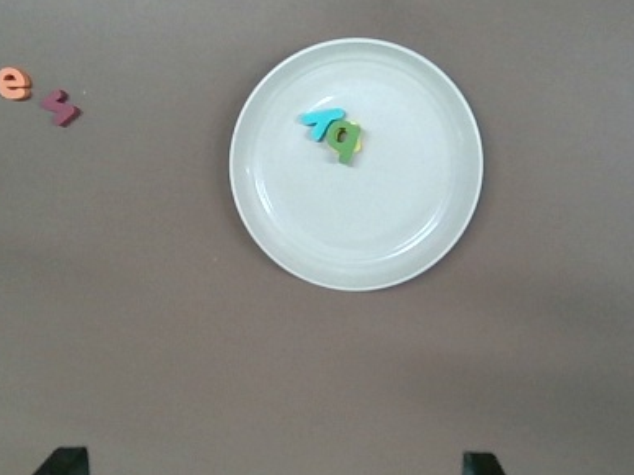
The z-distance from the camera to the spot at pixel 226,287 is 22 inches.
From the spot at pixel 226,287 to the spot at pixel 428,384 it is 8 inches.
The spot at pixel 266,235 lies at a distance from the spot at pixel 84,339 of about 8 inches.
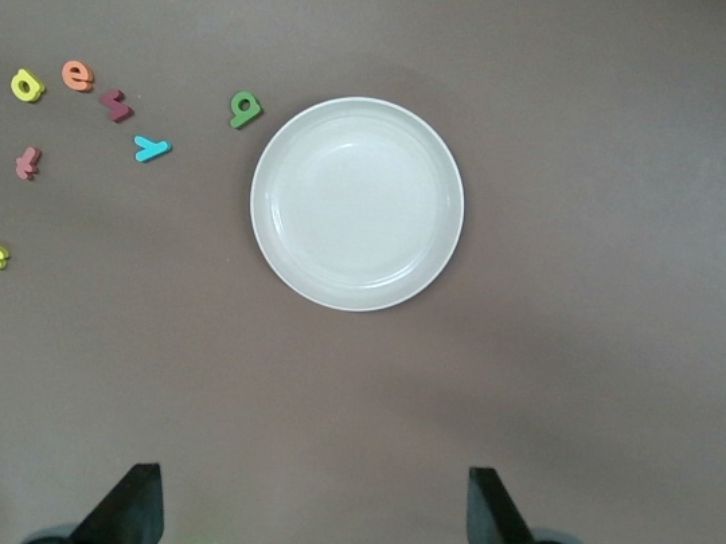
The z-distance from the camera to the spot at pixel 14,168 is 20 inches.
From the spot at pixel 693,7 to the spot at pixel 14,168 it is 26 inches.
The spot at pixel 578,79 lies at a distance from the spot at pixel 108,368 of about 22 inches.
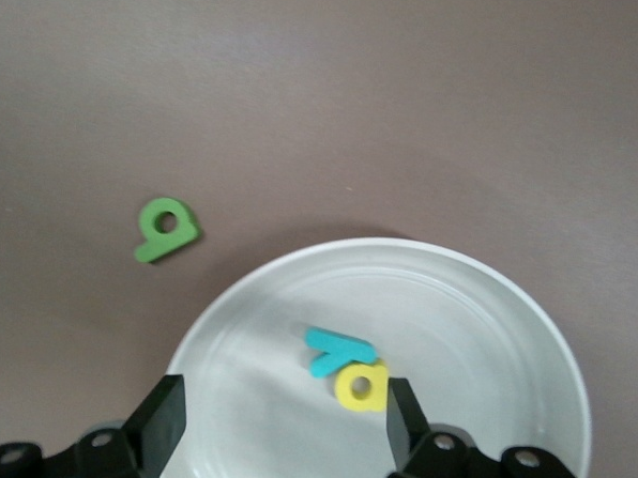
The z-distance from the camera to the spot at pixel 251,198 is 8 inches.
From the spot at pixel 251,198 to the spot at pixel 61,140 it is 4 inches.
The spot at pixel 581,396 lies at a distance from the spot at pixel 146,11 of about 10 inches.
